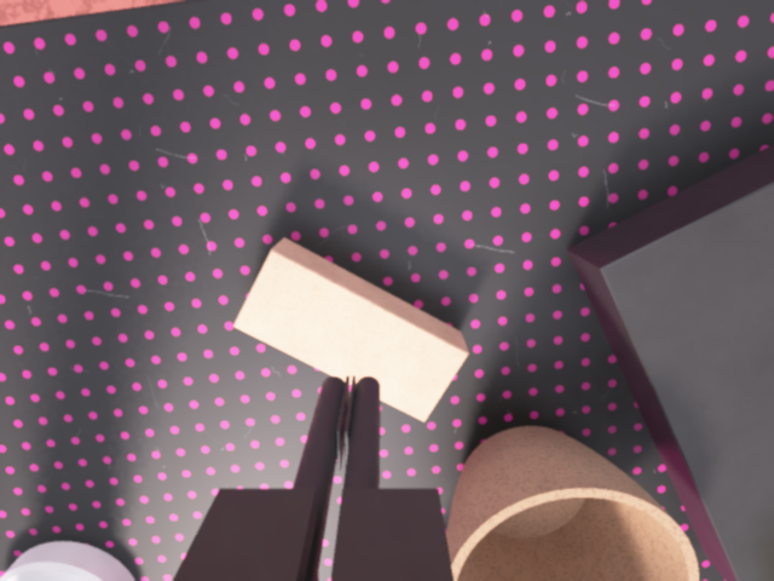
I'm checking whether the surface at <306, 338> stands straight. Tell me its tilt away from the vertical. 90°
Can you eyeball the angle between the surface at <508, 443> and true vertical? 16°
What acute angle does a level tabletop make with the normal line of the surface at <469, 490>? 12°
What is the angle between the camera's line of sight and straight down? 16°
